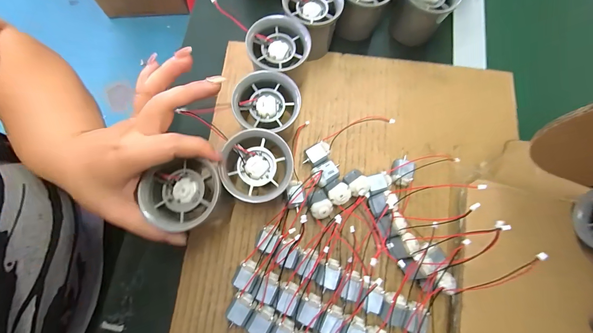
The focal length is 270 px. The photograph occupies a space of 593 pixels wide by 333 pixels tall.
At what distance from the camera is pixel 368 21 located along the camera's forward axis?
0.285 m

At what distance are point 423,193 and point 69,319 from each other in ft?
1.209

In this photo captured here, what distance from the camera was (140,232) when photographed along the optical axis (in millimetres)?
187

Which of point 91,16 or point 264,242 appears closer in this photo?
point 264,242

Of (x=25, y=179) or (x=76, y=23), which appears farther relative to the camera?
(x=76, y=23)

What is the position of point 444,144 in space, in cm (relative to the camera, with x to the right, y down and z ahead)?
(15.1, -2.3, 27.1)

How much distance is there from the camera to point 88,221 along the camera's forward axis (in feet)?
0.911

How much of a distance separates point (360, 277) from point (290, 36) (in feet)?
0.733

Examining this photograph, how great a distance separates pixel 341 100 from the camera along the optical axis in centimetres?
28.0

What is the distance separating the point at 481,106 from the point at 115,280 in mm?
383

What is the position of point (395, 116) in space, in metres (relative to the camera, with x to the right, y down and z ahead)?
(0.102, -0.052, 0.276)

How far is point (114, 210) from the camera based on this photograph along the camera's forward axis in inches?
7.14

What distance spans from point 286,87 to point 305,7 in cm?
9.2

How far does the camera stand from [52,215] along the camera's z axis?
7.95 inches

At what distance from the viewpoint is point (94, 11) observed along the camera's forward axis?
1.164 m

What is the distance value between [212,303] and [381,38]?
0.321 meters

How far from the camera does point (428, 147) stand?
0.890 ft

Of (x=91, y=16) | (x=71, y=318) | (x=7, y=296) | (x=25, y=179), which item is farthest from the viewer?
(x=91, y=16)

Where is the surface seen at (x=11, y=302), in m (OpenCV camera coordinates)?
(-0.186, 0.089, 0.173)

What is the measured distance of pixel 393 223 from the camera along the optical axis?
227mm

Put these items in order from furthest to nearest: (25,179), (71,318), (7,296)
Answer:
(71,318) > (25,179) > (7,296)

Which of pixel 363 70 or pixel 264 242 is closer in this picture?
pixel 264 242

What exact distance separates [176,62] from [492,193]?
0.288 meters
